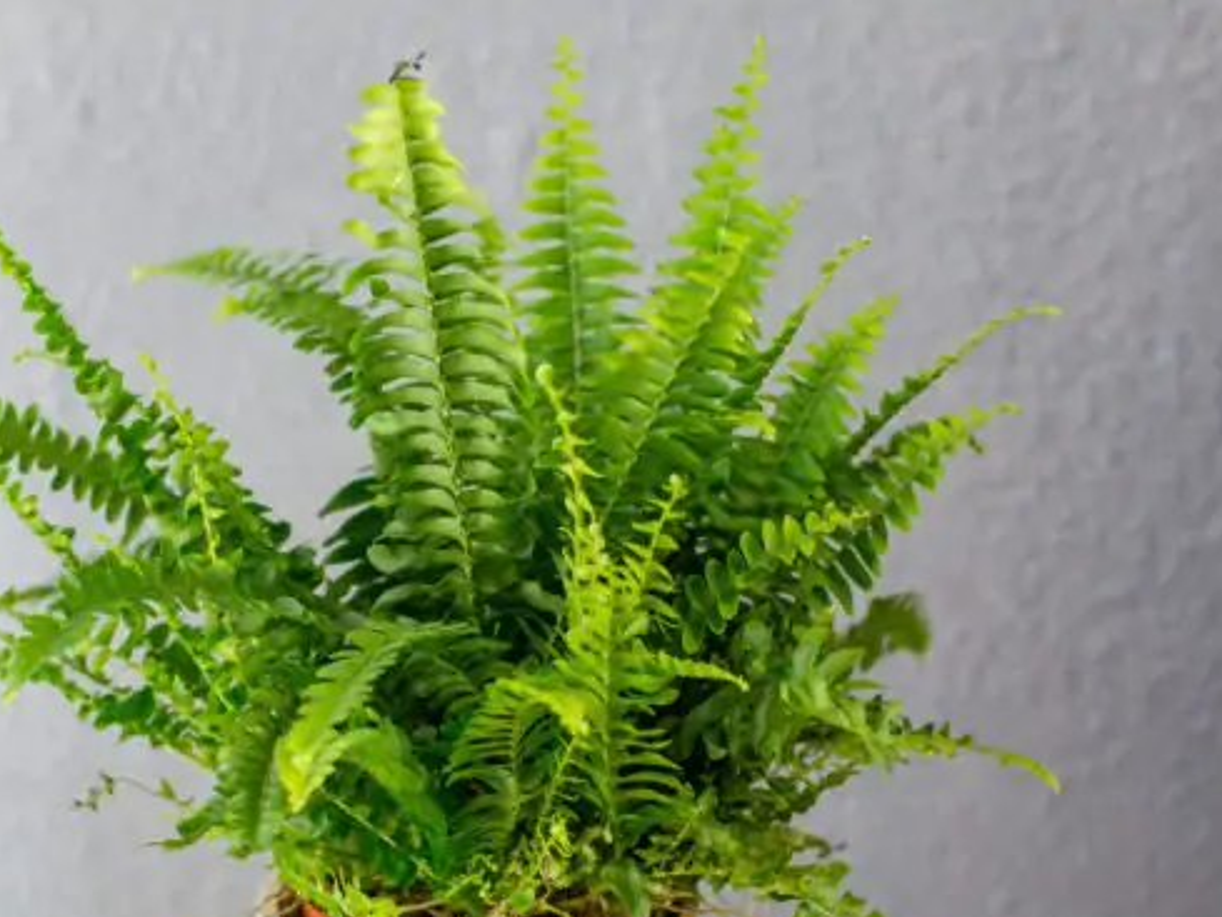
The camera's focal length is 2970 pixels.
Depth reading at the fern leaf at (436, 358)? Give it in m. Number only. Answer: 0.99
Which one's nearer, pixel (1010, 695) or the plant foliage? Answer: plant foliage
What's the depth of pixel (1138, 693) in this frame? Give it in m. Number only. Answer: 1.42
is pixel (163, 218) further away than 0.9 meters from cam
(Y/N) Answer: Y
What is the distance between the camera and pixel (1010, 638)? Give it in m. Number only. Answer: 1.42
